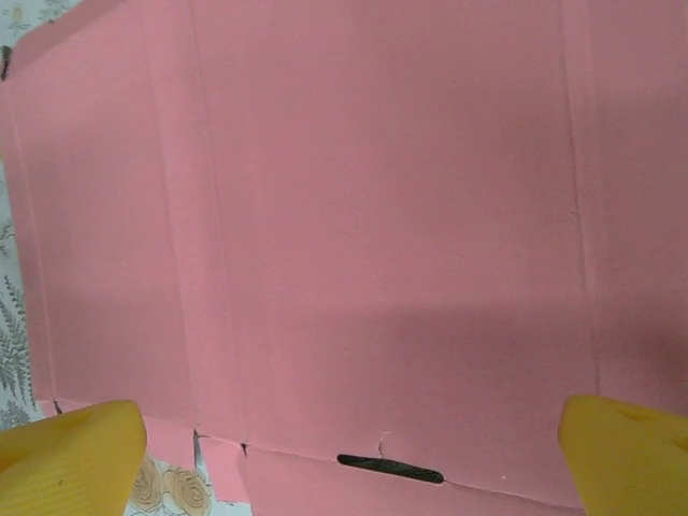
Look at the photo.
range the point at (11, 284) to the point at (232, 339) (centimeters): 20
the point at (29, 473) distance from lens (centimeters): 6
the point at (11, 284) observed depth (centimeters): 28
